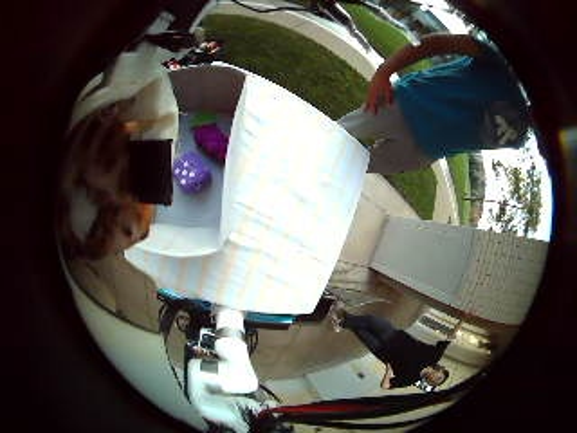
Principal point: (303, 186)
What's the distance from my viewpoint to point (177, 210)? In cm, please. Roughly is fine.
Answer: 27
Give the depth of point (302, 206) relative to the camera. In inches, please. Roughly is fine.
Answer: 16
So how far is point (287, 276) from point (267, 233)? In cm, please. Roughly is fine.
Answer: 16
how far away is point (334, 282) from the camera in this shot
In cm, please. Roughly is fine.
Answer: 141
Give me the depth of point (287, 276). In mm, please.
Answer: 397
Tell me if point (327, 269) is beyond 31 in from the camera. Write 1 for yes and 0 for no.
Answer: 0
